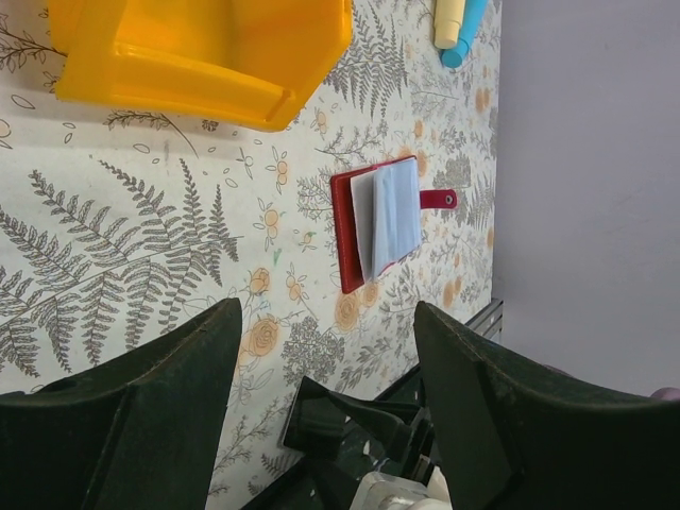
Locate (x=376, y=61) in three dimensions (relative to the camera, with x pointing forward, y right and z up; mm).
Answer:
(384, 41, 183)

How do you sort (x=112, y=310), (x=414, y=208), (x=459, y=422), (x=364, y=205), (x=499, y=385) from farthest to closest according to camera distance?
(x=414, y=208)
(x=364, y=205)
(x=112, y=310)
(x=459, y=422)
(x=499, y=385)

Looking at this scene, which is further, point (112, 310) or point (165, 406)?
point (112, 310)

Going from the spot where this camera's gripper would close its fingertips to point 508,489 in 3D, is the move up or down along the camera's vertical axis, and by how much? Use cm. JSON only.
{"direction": "down", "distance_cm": 2.3}

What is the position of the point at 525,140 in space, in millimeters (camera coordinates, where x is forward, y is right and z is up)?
(755, 353, 215)

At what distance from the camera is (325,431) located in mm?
341

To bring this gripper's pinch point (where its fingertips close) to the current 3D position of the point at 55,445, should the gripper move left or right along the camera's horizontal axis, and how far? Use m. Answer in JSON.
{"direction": "left", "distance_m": 0.033}

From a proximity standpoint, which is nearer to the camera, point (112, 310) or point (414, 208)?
point (112, 310)

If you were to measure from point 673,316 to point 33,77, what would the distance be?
2.821 feet

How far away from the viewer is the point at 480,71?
0.637 m

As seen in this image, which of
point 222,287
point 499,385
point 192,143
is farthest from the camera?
point 222,287

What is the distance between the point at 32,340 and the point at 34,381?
0.018 meters

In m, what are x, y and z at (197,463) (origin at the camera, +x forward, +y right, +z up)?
(0.101, -0.033, -0.050)

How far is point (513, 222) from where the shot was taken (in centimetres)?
79.2

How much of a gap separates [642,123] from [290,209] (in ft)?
2.167

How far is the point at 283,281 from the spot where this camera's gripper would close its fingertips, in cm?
15.7

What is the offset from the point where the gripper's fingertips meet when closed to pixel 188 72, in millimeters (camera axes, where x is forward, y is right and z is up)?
(26, -59, 97)

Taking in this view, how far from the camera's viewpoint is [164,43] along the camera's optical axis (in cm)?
21.0

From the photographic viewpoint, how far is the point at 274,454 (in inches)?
12.15

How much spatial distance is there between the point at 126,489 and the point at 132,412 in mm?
14

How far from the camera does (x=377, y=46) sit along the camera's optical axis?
1.257ft

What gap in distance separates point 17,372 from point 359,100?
0.310 meters

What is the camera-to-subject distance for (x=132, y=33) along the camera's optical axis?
0.197 m

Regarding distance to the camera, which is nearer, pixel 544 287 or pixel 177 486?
pixel 177 486

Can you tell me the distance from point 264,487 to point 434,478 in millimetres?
125

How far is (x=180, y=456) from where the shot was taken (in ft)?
0.292

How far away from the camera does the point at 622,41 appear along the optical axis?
65.8 cm
